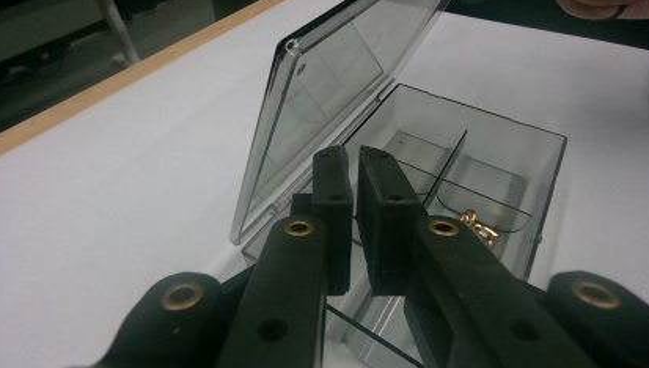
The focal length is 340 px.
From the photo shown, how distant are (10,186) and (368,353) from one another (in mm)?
293

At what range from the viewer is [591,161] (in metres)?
0.271

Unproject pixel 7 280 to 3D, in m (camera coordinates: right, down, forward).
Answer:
(-0.196, 0.060, 0.211)

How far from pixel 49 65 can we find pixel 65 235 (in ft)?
6.735

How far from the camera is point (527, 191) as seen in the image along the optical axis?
249mm

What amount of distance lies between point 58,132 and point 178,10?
232.5 centimetres

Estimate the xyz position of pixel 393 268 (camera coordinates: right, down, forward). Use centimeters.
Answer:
(1.7, 2.0, 8.2)

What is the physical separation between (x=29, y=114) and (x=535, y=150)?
1896 mm

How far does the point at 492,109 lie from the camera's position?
319 mm

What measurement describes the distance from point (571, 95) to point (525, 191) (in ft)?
0.517

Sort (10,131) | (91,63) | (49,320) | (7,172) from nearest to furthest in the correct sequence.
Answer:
1. (49,320)
2. (7,172)
3. (10,131)
4. (91,63)

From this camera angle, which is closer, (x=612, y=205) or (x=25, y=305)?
(x=25, y=305)

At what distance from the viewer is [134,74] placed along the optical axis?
0.411 m

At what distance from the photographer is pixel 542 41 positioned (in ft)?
1.344

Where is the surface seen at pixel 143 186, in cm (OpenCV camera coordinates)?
(-13.9, 0.2, 26.2)

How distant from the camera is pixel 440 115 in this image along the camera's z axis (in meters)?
0.261

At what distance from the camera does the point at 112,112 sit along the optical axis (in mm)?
326

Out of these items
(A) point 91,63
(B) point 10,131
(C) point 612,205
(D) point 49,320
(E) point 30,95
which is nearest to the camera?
(D) point 49,320

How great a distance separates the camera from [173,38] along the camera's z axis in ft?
6.385

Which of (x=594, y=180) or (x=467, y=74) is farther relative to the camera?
(x=467, y=74)

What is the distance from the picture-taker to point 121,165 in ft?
0.911

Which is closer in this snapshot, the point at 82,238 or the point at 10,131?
the point at 82,238
